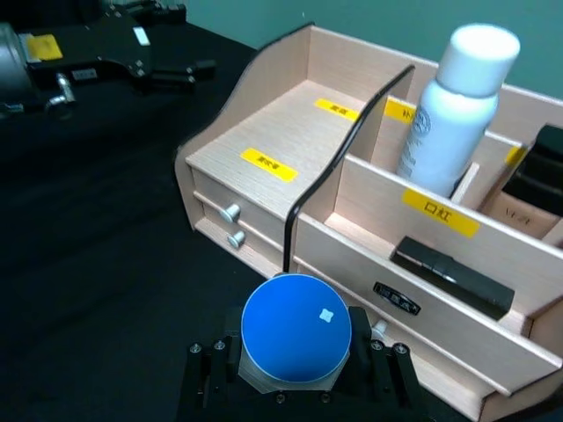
**Question:** How wide does the white cap at x=481, y=52 measure? Use millimeters. Reply in plain English.
**Answer:** It's about 33mm across.

**Question:** From the camera, how far is the white bottle? Use millimeters. Reply in plain English.
**Answer:** Depth: 194mm.

**Question:** Teleop here, how wide is the white bottle so I can set the jaws? Use millimeters. Reply in plain English.
**Answer:** Looks like 42mm.

**Question:** the blue lid how wide
Use millimeters. Reply in plain English.
**Answer:** 46mm

**Question:** Tell me: the white cap at x=481, y=52 or the blue lid, which is nearer the camera? Reply in plain English.
**Answer:** That's the blue lid.

